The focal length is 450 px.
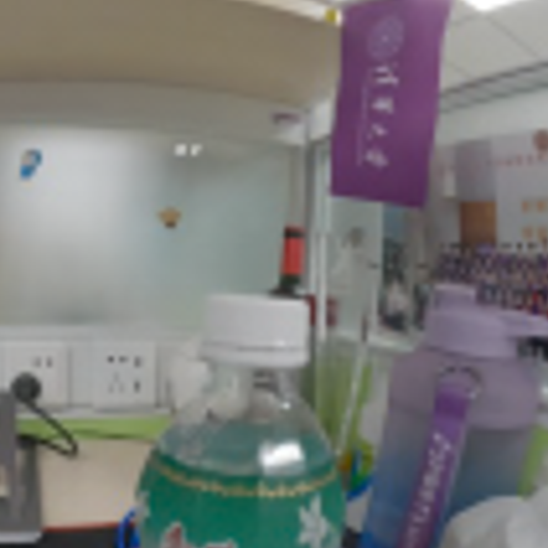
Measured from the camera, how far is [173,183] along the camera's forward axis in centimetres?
58.2

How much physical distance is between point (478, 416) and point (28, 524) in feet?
1.140

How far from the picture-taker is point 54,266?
0.522 metres

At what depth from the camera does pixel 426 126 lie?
305 millimetres

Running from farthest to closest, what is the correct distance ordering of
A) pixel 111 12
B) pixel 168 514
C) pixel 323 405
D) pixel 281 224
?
1. pixel 281 224
2. pixel 323 405
3. pixel 111 12
4. pixel 168 514

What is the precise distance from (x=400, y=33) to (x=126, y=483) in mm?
498

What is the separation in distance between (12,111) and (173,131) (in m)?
0.214

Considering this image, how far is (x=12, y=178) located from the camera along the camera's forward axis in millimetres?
495

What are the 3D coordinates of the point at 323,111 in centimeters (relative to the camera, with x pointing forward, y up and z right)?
(63.1, 24.1, 7.5)

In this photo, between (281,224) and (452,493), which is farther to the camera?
(281,224)

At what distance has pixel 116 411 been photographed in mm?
527

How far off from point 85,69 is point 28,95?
8.6 cm

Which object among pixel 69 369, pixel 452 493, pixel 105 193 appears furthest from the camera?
pixel 105 193

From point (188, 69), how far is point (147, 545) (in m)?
0.522

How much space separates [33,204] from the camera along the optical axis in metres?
0.509

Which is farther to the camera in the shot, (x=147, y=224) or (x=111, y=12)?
(x=147, y=224)

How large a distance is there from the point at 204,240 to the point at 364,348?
0.907 feet

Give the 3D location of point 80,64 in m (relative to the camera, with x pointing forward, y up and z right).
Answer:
(0.457, 0.259, -0.215)

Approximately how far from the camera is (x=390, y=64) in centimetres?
33.4

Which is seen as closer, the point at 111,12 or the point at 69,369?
the point at 111,12

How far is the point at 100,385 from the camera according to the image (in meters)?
0.516

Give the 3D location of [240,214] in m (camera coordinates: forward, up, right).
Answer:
(0.623, 0.084, -0.045)

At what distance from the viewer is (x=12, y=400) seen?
1.365 ft
